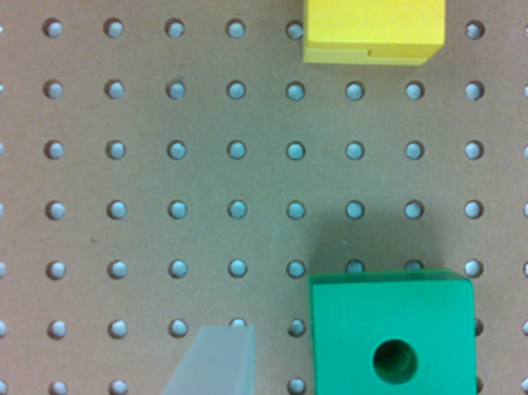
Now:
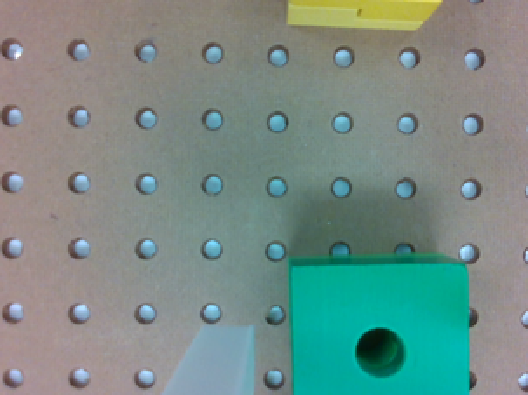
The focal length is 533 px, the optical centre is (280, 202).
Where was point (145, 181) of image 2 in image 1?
[176, 207]
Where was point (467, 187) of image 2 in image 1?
[471, 207]
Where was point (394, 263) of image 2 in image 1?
[406, 280]
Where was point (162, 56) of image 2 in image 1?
[191, 93]
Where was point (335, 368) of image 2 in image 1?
[354, 376]
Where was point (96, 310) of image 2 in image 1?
[133, 326]
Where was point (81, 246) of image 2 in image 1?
[118, 267]
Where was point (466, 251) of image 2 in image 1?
[470, 266]
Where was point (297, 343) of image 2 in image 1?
[319, 354]
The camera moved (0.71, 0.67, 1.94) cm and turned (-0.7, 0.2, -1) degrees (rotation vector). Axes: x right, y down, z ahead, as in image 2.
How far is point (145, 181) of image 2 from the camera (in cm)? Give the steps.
Same point in image 1: (176, 207)
Lens distortion: small
Without the rotation = (176, 207) rotated by (0.7, -0.2, 1) degrees = (174, 199)
Disparity in x = 174 - 145 = 29 px
Pixels from centre = 174 - 280 = -106 px
Depth = (focal length × move right - pixels from centre × move ahead) / disparity = (533 × 0.71 - (-106) × 1.94) / 29 = (378.43 - (-205.64)) / 29 = 584.07 / 29 = 20.1 cm
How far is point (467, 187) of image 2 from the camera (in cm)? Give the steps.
Same point in image 1: (471, 207)
Lens distortion: small
Without the rotation = (471, 207) rotated by (0.7, -0.2, 1) degrees = (469, 204)
Disparity in y = 204 - 187 = 17 px
Pixels from centre = 204 - 202 = 2 px
Depth = (focal length × move down - pixels from centre × move ahead) / disparity = (533 × 0.67 - 2 × 1.94) / 17 = (357.11 - 3.88) / 17 = 353.23 / 17 = 20.8 cm
